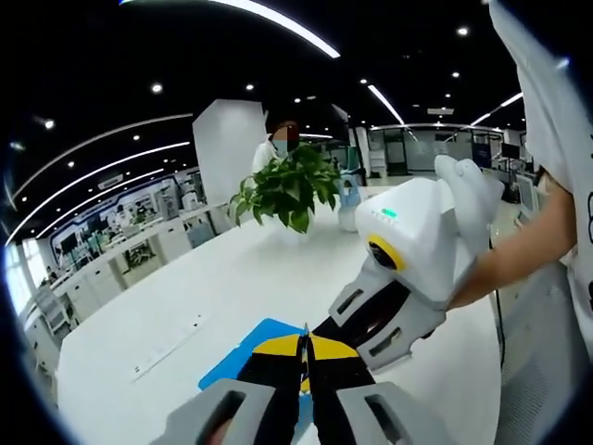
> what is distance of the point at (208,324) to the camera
37.4 centimeters.
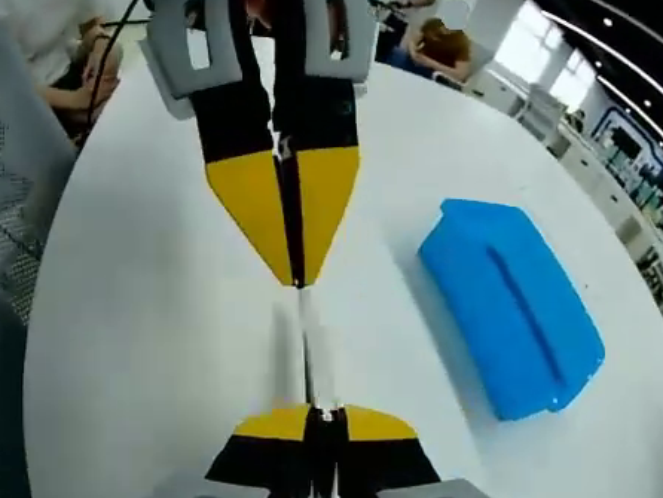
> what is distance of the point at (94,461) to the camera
8.7 centimeters.
